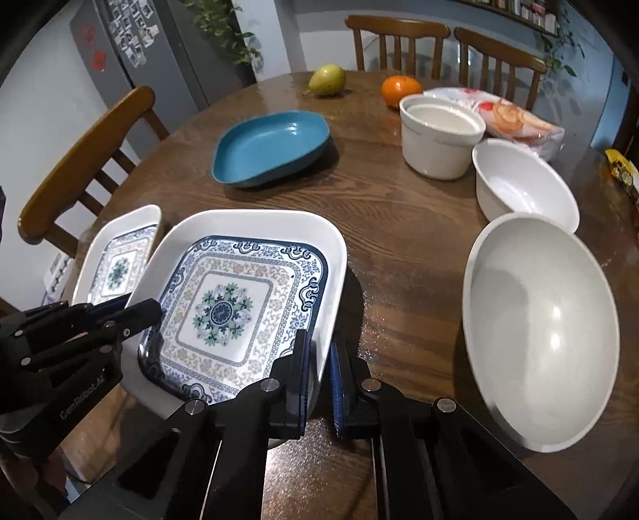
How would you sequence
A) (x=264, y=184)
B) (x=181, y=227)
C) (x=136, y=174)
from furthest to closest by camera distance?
(x=136, y=174) → (x=264, y=184) → (x=181, y=227)

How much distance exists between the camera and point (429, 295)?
15.8 cm

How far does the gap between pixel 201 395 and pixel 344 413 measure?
0.329 feet

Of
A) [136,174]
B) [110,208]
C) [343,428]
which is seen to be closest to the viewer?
[343,428]

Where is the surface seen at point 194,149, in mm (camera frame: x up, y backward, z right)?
(195, -318, -193)

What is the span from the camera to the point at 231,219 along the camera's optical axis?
18.0cm

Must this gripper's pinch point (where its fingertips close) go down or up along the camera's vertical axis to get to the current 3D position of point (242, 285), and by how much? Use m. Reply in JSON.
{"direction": "up", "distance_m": 0.029}

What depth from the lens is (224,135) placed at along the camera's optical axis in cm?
25.3

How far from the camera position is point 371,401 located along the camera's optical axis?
74mm

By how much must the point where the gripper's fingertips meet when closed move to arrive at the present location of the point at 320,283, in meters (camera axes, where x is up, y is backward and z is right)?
(0.031, -0.025, 0.001)

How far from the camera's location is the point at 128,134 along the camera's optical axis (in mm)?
1079

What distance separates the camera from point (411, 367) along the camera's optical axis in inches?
5.42

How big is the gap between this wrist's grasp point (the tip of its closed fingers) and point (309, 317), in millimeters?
18

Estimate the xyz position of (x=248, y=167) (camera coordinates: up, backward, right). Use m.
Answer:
(0.119, -0.252, -0.077)

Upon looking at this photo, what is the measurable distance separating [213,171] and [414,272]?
8.55 inches

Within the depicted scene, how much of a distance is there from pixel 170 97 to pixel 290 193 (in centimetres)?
118.0

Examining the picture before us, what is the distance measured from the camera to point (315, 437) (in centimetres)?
12.5

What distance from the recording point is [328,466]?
0.12 metres

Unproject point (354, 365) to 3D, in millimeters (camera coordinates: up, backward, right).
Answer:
(-37, -95, 15)

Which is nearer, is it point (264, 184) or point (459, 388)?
point (459, 388)

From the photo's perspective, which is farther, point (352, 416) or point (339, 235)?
point (339, 235)

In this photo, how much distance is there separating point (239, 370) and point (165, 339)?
6.3 cm

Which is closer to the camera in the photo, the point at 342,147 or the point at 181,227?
the point at 181,227

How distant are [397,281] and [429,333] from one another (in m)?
0.04

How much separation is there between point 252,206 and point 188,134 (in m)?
0.30

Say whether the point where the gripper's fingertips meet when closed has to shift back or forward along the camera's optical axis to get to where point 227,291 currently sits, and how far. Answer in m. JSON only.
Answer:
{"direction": "forward", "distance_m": 0.029}

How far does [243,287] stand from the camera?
0.16m
